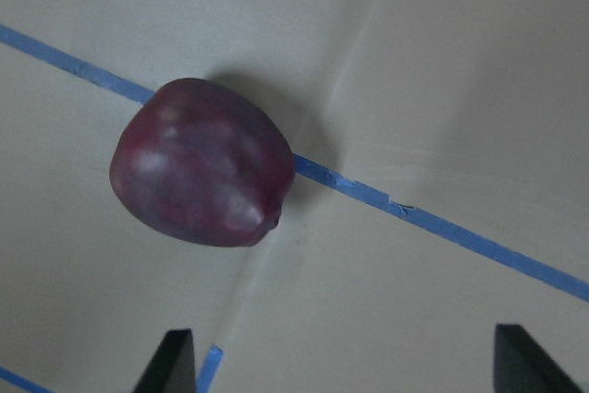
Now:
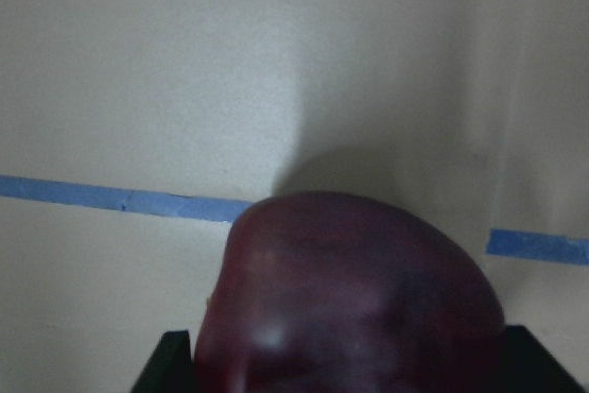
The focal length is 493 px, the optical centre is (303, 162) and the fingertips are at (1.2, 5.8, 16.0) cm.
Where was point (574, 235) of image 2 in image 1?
[334, 169]
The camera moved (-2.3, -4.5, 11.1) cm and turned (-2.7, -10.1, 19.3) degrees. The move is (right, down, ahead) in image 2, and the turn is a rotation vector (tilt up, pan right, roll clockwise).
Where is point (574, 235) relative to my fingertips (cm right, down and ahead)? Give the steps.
In image 1: (334, 169)
Lens distortion: small
Corrected for the turn = (334, 169) rotated by (2.7, 10.1, -19.3) degrees = (418, 120)
Shift in x = 418 − 574 = -156 px
Pixels from centre = 418 − 303 = 115 px
Depth = (focal length × move right − pixels from centre × move ahead) ÷ shift = (493 × (-2.3) − 115 × 11.1) ÷ (-156) = (-1133.9 − 1276.5) ÷ (-156) = -2410.4 ÷ (-156) = 15.5 cm
Right of the camera = (x − centre x) × depth ÷ focal length = (574 − 303) × 15.5 ÷ 493 = 8.5 cm
Down from the camera = (y − centre y) × depth ÷ focal length = (235 − 162) × 15.5 ÷ 493 = 2.3 cm
From the fingertips = (right, down, depth) − fingertips = (8.5, 2.3, 15.5) − (1.2, 5.8, 16.0) = (7.3, -3.5, -0.5) cm
Would closing now pinch that exact spot? no
